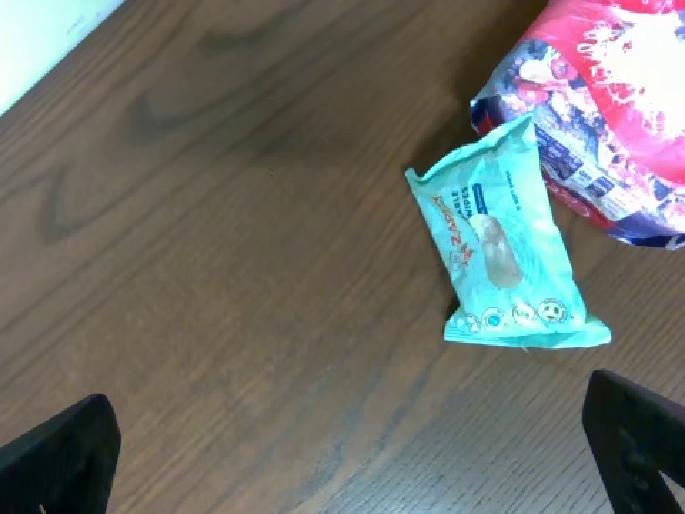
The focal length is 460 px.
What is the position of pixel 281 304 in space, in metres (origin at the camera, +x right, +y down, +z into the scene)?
(-0.039, 0.030, 0.294)

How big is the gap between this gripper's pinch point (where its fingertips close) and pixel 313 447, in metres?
0.204

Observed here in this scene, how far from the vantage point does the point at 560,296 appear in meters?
0.235

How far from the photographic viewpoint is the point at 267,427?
11.25 inches

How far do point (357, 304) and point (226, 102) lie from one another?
166mm

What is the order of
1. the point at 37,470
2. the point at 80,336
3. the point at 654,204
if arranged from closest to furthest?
the point at 37,470, the point at 654,204, the point at 80,336

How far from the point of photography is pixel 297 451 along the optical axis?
282mm

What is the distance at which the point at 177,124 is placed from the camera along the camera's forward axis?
319 mm

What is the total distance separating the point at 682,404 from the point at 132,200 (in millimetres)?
363

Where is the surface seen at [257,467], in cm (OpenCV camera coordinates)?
(-5.2, 12.9, 28.3)

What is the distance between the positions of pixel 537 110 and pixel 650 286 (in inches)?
5.06

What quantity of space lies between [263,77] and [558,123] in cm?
19.2

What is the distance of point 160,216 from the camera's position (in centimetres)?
31.1

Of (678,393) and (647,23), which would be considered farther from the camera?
(678,393)

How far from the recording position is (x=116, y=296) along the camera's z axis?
30.6 centimetres

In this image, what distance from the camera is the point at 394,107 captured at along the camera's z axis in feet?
0.998

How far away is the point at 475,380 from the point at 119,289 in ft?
0.776

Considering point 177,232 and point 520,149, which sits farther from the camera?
point 177,232

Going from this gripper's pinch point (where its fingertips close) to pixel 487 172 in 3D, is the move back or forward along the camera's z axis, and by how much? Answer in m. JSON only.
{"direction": "forward", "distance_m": 0.155}

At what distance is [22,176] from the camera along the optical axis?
12.79 inches

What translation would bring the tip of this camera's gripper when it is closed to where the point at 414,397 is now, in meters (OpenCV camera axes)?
(0.045, 0.050, 0.184)

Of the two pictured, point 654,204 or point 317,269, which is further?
point 317,269

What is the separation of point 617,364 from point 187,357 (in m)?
0.261

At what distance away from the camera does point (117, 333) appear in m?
0.303

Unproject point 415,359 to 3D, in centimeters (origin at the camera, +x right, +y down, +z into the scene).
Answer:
(4.4, 6.2, 28.2)

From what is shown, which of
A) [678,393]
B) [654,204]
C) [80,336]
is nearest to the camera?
[654,204]

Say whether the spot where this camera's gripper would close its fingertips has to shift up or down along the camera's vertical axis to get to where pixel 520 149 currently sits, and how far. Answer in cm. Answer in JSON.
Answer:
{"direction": "up", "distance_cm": 9.0}
